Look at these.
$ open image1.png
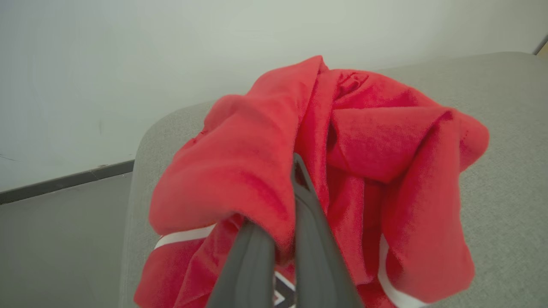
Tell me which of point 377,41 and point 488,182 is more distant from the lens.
Point 377,41 sits farther back.

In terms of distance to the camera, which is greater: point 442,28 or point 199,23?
That's point 442,28.

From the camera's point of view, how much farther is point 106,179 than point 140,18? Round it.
0.26 m.

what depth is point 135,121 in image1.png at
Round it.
Maybe 0.57 m.

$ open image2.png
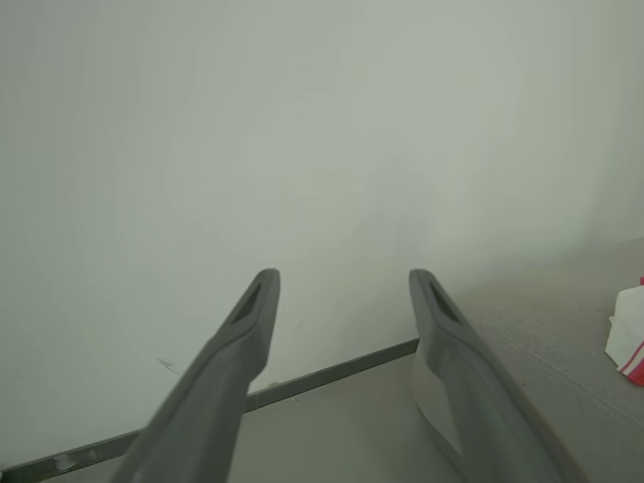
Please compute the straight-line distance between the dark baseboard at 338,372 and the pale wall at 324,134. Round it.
About 0.58 m, straight-line.

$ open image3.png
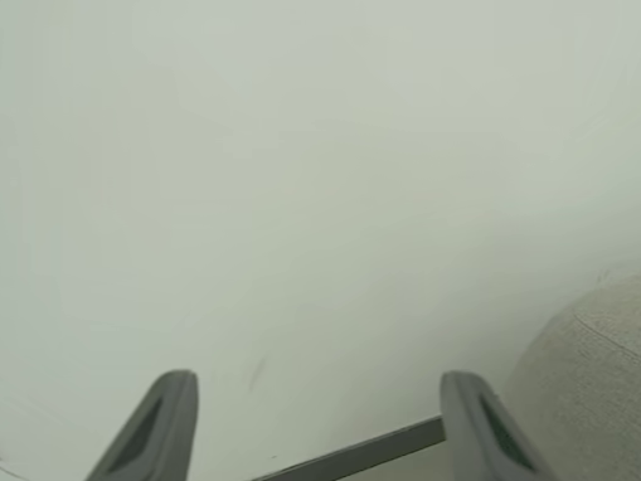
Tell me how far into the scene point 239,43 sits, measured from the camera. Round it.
Around 0.56 m.

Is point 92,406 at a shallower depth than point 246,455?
yes

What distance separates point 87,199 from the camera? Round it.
Approximately 0.53 m.

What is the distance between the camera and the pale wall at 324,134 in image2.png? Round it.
Depth: 0.61 m.

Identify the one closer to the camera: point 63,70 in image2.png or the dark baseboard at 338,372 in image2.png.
Point 63,70 in image2.png sits closer.

